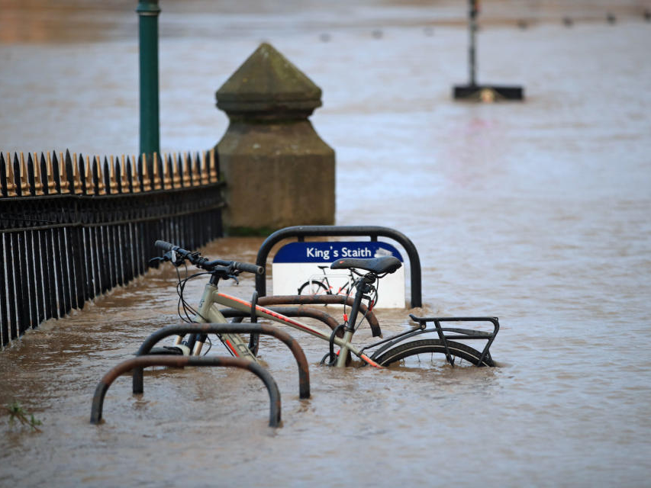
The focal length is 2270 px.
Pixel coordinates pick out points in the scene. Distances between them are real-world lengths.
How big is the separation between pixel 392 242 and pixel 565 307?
8111 mm

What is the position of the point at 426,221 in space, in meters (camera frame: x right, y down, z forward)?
(1.16, -0.26, 26.02)

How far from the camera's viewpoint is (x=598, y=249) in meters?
22.3

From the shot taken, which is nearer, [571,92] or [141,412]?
[141,412]

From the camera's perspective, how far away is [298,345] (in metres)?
12.3

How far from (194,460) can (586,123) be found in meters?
38.4

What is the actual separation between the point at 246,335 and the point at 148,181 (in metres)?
5.03

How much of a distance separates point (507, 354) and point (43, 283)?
12.4 ft

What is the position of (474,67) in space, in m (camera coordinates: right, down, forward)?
(3.93, -4.67, 59.88)

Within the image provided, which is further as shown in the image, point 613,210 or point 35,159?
point 613,210

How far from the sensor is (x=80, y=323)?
54.1ft

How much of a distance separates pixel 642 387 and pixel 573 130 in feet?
110

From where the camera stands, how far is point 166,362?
11.8m

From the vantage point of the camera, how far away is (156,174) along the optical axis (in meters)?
21.1

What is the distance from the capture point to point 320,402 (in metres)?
12.5

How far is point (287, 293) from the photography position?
667 inches

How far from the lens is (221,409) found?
40.3 ft

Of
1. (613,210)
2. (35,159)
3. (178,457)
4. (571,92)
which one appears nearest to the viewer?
(178,457)

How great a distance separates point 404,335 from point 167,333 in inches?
68.4

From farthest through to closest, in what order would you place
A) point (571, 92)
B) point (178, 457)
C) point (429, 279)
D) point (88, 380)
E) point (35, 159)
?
point (571, 92)
point (429, 279)
point (35, 159)
point (88, 380)
point (178, 457)

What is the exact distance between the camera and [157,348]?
13.2 metres

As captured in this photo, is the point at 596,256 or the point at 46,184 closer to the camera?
the point at 46,184

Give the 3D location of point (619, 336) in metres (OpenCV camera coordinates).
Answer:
(2.00, 0.63, 15.46)
